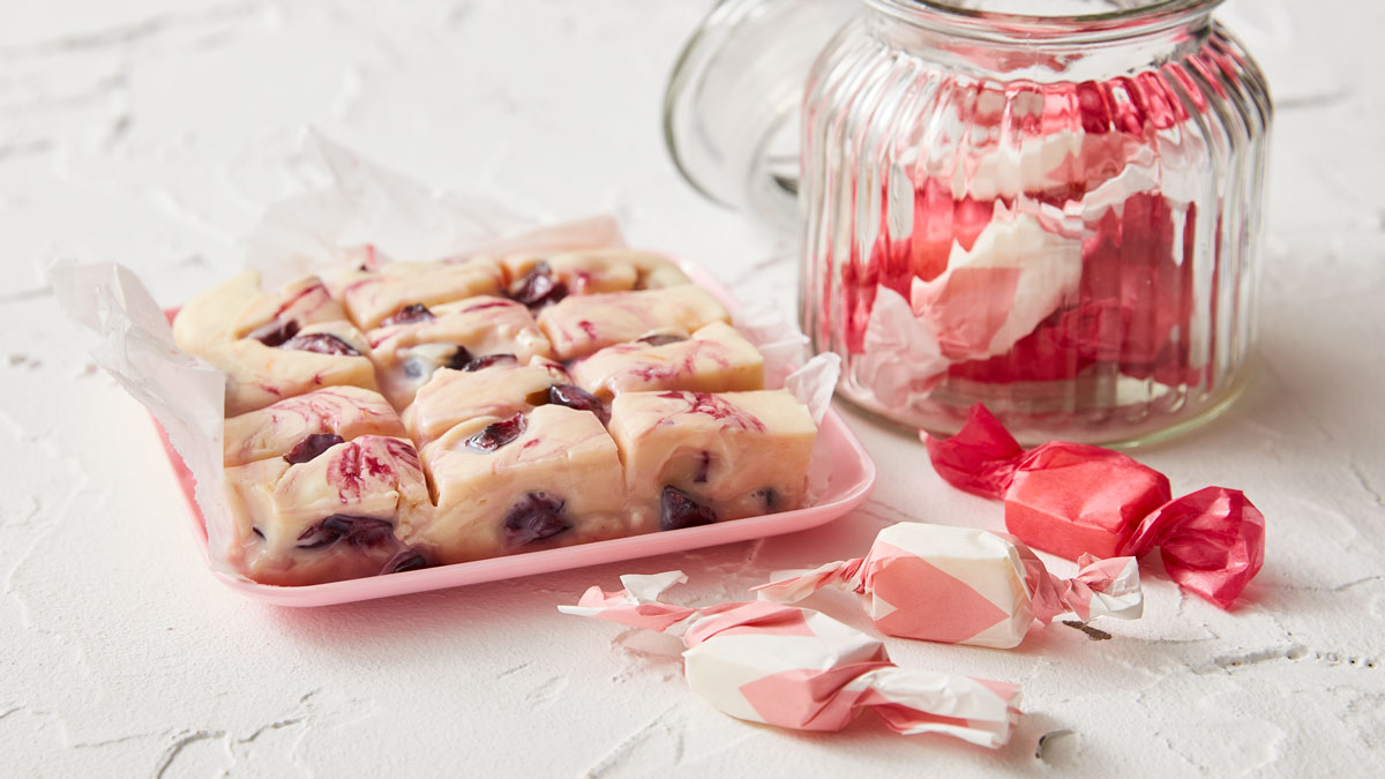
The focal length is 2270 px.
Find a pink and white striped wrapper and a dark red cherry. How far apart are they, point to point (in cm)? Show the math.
Pink and white striped wrapper: at (803, 667), depth ~ 39.0 cm
Dark red cherry: at (346, 531), depth ~ 41.6 cm
Offset across the image ~ 8.5 cm
Depth offset = 41.6 - 39.0 = 2.6 cm
Straight-line distance = sqrt(offset across the image**2 + depth offset**2) = sqrt(8.5**2 + 2.6**2) = 8.9 cm
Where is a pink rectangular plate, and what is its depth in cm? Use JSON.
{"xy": [586, 555], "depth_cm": 42.3}
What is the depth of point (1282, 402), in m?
0.501
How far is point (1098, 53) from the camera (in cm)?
45.1
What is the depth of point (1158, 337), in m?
0.471
